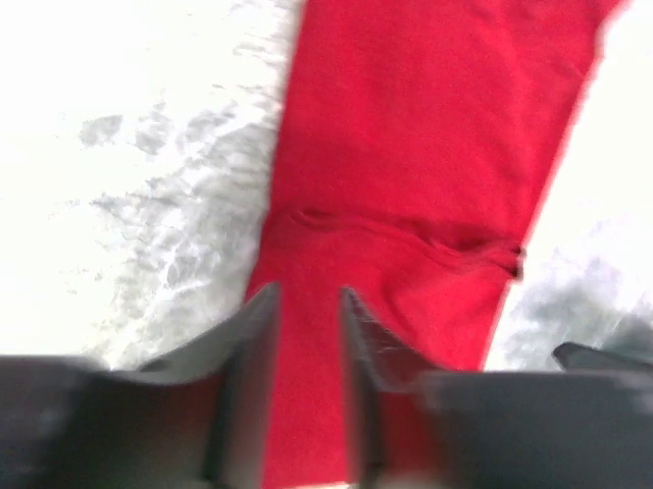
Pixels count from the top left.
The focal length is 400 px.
[request] So how far away from us is the surface at (321, 293) in this picture? Measure in cm. Digits only.
[reply] 26.4
[request] So how far away from us is the surface at (623, 266) in this picture? Measure in cm. Digits only.
[reply] 46.9
[request] So how far away from us is the surface at (227, 30) in this picture? Measure in cm. Digits only.
[reply] 19.4
[request] So how far away from us is the surface at (156, 48) in this picture? Measure in cm. Digits only.
[reply] 18.2
[request] So how far away from us is the surface at (440, 129) in this picture? Measure in cm. Digits only.
[reply] 27.4
[request] So how far away from us is the surface at (481, 301) in this picture? Measure in cm. Digits only.
[reply] 34.0
[request] What's the range from the camera to the surface at (153, 29)? Measure in cm. Digits only.
[reply] 18.0
[request] I'm wondering how far the surface at (440, 129) is from the surface at (321, 293). Measure in cm. Digits only.
[reply] 13.8
